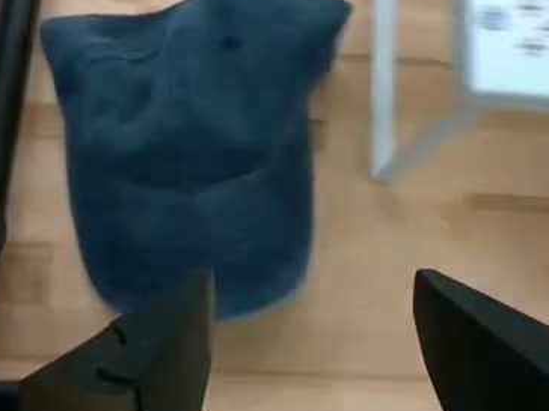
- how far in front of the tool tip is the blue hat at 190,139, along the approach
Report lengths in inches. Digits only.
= 7.2
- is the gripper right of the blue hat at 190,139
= Yep
